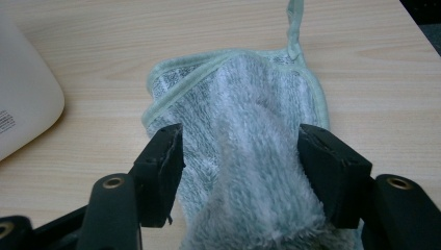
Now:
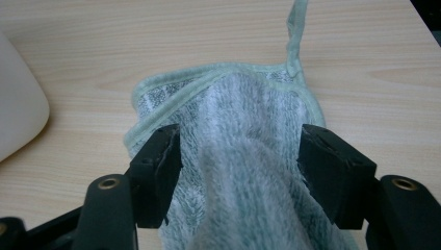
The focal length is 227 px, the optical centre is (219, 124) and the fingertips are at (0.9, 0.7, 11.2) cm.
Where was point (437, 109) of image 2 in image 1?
[417, 80]
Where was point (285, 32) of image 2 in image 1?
[281, 21]
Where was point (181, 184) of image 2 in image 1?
[197, 156]
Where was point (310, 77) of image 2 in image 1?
[308, 58]
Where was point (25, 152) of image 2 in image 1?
[43, 139]
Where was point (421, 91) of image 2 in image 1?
[403, 65]
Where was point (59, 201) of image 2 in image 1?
[78, 178]
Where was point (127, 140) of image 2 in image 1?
[146, 117]
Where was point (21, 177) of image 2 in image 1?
[39, 160]
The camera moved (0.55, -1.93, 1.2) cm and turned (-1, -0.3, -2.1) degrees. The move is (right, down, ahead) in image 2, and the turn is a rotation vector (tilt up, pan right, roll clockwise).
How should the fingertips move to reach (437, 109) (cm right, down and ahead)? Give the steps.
Match in image 1: (417, 80)
Lens distortion: small
Corrected for the turn = (417, 80) rotated by (1, 0.3, 2.1) degrees = (421, 83)
Shift in y = 83 − 109 = -26 px
Pixels from centre = 83 − 124 = -41 px
Depth = (focal length × move down − pixels from centre × move ahead) ÷ shift = (227 × (-1.93) − (-41) × 1.2) ÷ (-26) = (-438.11 − (-49.2)) ÷ (-26) = -388.91 ÷ (-26) = 15.0 cm
Right of the camera = (x − centre x) × depth ÷ focal length = (437 − 219) × 15.0 ÷ 227 = 14.4 cm
Down from the camera = (y − centre y) × depth ÷ focal length = (109 − 124) × 15.0 ÷ 227 = -1.0 cm
From the fingertips = (right, down, depth) − fingertips = (14.4, -1.0, 15.0) − (0.9, 0.7, 11.2) = (13.5, -1.7, 3.8) cm
If I closed now, would that point be between the fingertips? no
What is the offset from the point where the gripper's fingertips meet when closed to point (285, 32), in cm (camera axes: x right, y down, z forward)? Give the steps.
Match in image 1: (281, 21)
Lens distortion: small
Corrected for the turn = (281, 21) rotated by (1, 0.3, 2.1) degrees = (287, 18)
Shift in y = 18 − 32 = -14 px
Pixels from centre = 18 − 124 = -106 px
Depth = (focal length × move down − pixels from centre × move ahead) ÷ shift = (227 × (-1.93) − (-106) × 1.2) ÷ (-14) = (-438.11 − (-127.2)) ÷ (-14) = -310.91 ÷ (-14) = 22.2 cm
Right of the camera = (x − centre x) × depth ÷ focal length = (285 − 219) × 22.2 ÷ 227 = 6.5 cm
Down from the camera = (y − centre y) × depth ÷ focal length = (32 − 124) × 22.2 ÷ 227 = -9.0 cm
From the fingertips = (right, down, depth) − fingertips = (6.5, -9.0, 22.2) − (0.9, 0.7, 11.2) = (5.6, -9.7, 11.0) cm
If I closed now, would that point be between the fingertips? no
